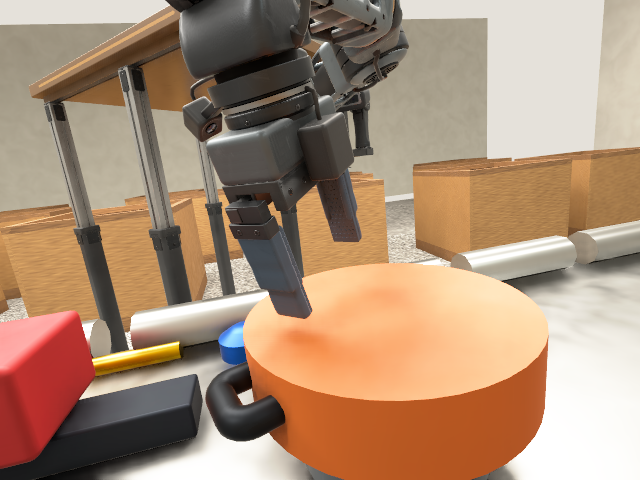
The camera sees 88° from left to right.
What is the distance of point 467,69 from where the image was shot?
385.34 inches

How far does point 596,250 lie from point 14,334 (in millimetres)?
868

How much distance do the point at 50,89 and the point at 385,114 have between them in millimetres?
9516

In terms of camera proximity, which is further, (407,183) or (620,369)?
(407,183)

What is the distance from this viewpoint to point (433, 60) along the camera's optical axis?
9494 millimetres

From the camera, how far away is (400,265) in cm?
38.1

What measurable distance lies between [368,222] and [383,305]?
2.84 meters

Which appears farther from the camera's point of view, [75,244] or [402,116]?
[402,116]

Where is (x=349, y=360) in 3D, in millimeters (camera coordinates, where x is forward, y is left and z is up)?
(208, -19, -76)

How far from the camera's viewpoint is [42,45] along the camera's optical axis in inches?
289.08

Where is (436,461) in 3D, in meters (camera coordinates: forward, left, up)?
(0.176, -0.062, -0.119)

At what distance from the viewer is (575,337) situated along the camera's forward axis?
0.42m

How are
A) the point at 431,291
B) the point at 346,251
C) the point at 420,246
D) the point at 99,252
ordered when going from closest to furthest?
the point at 431,291, the point at 99,252, the point at 346,251, the point at 420,246

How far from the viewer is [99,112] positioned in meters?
7.83

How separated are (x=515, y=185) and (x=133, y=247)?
329.9cm

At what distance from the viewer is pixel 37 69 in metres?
7.40

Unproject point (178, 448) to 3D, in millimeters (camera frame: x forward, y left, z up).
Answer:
(313, 135, -198)

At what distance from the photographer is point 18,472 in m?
0.29

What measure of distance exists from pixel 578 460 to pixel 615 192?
4546mm

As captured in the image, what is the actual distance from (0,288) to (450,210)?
4.60 m

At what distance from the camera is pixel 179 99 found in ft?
3.79

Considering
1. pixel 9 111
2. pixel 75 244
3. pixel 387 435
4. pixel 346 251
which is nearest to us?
pixel 387 435

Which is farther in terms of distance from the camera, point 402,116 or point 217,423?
point 402,116
